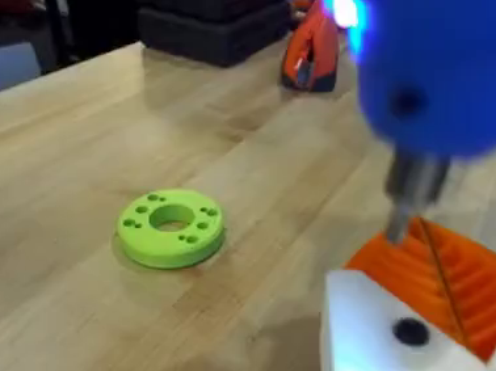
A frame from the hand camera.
open gripper how much for the lime-green round disc at pixel (169, 226)? Answer in inches.
3.4 in.
camera to the lime-green round disc at pixel (169, 226) distance pls
Answer in inches.
16.9 in.
